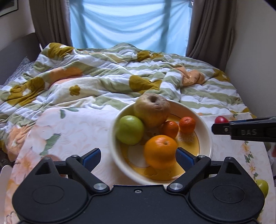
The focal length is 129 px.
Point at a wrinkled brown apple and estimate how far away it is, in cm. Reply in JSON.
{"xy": [151, 108], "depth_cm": 22.6}
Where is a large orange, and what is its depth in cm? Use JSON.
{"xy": [160, 151], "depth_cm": 18.6}
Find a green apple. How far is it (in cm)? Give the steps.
Pixel: (129, 130)
Edges: (130, 115), (130, 145)
Size in the image = 145 - 115 = 30 px
Physical size: about 5.2 cm
Distance from the camera = focal length * physical size / size in the image = 129 * 5.2 / 30 = 22.4 cm
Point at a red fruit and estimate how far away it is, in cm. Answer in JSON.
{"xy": [222, 119], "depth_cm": 18.8}
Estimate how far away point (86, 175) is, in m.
0.07
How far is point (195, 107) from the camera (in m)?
0.58
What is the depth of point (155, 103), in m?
0.23
